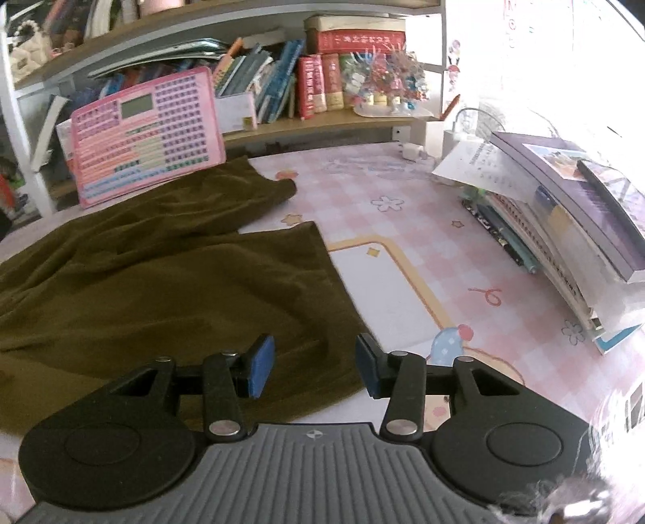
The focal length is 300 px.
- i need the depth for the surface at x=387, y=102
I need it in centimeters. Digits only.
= 56.8
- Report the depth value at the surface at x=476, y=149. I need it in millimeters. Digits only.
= 355
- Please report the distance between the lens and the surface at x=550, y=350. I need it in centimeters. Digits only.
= 19.2
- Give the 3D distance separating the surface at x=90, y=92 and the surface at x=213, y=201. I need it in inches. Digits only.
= 17.8
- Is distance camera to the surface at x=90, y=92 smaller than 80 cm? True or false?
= True.
